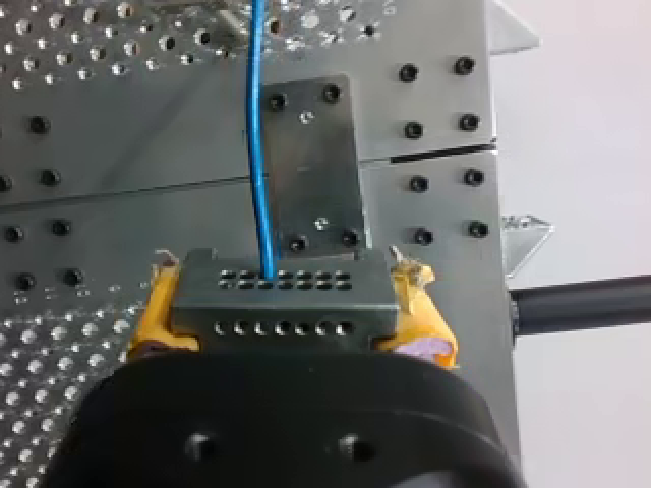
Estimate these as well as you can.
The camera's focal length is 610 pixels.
the surface at (x=554, y=342) depth estimate: 416 mm.
the surface at (x=110, y=68) camera distance: 362 mm.
dist the surface at (x=357, y=98) to the surface at (x=432, y=145): 52 mm.
the surface at (x=271, y=155) distance to camera: 368 mm.
the surface at (x=106, y=263) camera distance: 369 mm.
the surface at (x=106, y=263) ↔ the surface at (x=110, y=68) distance: 117 mm.
